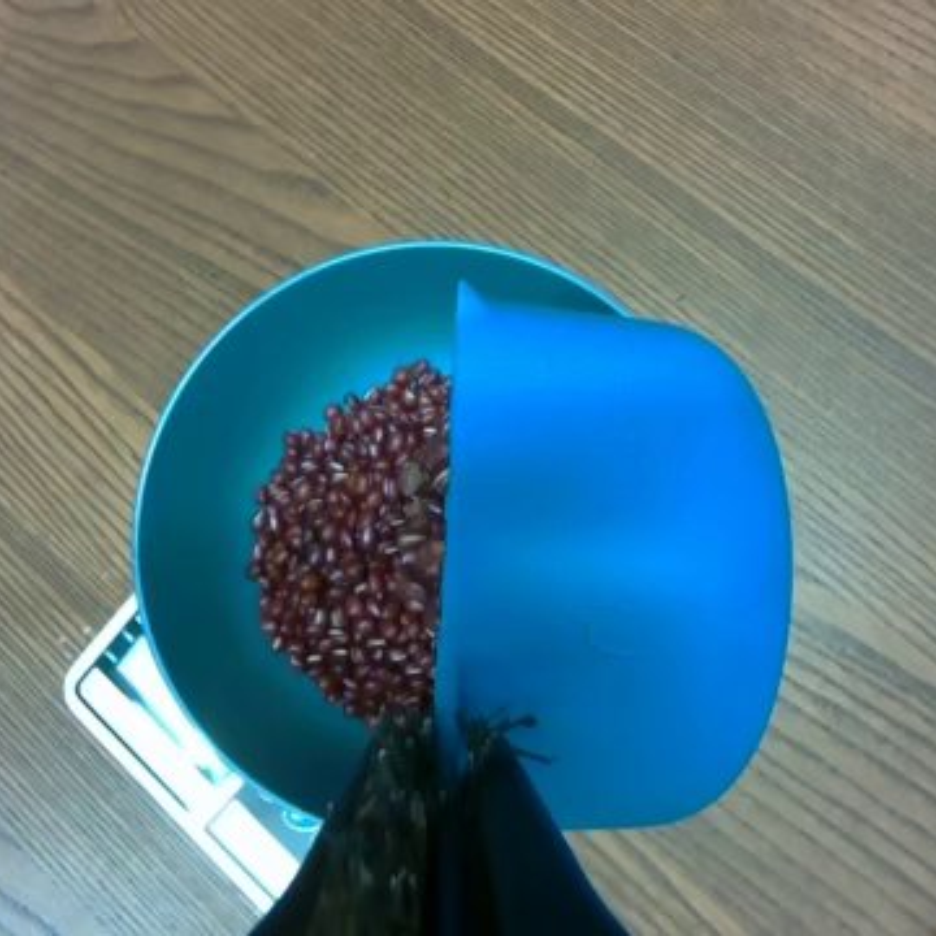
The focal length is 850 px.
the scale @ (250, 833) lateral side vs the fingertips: left
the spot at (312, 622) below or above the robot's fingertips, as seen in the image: above
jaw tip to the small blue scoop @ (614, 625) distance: 25 mm
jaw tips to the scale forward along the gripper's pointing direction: 152 mm
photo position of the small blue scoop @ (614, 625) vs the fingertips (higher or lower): higher
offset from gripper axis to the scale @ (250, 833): left 78 mm; down 181 mm
